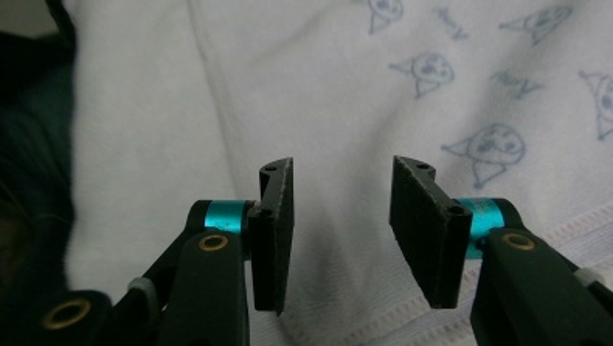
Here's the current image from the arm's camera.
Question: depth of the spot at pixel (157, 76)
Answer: roughly 20.2cm

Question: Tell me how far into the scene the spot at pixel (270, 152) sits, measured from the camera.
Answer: roughly 18.3cm

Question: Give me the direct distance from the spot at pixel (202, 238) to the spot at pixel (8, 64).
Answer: roughly 35.2cm

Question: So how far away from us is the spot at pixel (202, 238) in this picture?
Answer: roughly 7.2cm

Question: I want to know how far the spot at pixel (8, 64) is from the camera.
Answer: roughly 30.0cm

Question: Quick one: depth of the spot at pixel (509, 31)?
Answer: roughly 18.9cm

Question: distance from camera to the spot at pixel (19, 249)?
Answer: roughly 23.9cm

